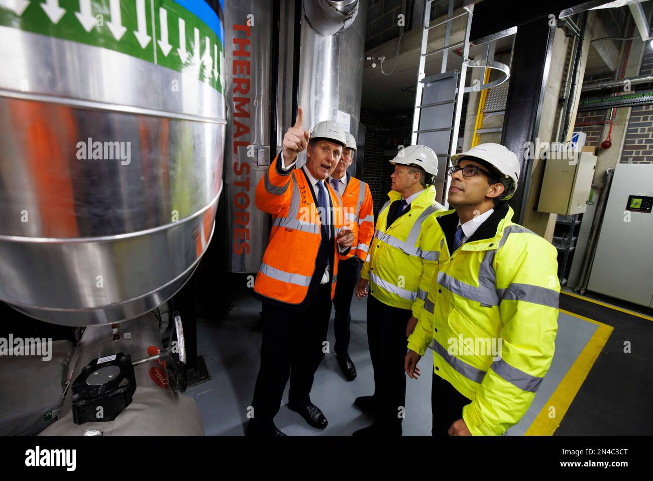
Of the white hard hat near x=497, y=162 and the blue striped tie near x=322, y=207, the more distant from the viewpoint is the blue striped tie.
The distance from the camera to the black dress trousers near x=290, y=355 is 1.84 metres.
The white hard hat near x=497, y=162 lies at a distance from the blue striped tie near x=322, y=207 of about 0.83 metres.
